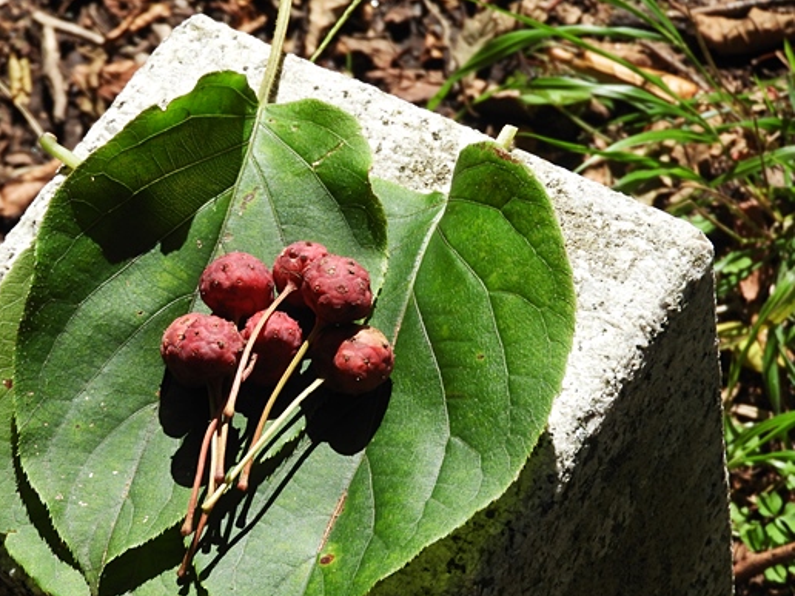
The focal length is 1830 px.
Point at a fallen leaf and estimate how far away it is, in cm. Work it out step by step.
Pixel: (627, 74)
Endpoints: (549, 51), (697, 93)
Apparent size = √((697 - 549)² + (93 - 51)²) = 154 px
Real size ≈ 7.4 cm
Depth = focal length × real size / apparent size = 1830 × 7.4 / 154 = 87.9 cm
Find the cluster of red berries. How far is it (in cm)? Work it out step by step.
Pixel: (270, 348)
Endpoints: (181, 576), (338, 256)
Apparent size = √((338 - 181)² + (576 - 256)²) = 356 px
Real size ≈ 8.7 cm
Depth = focal length × real size / apparent size = 1830 × 8.7 / 356 = 44.7 cm
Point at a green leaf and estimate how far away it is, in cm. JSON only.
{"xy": [410, 425], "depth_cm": 45.3}
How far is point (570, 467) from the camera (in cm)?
47.6
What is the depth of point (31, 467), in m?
0.452
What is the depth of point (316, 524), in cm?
44.6
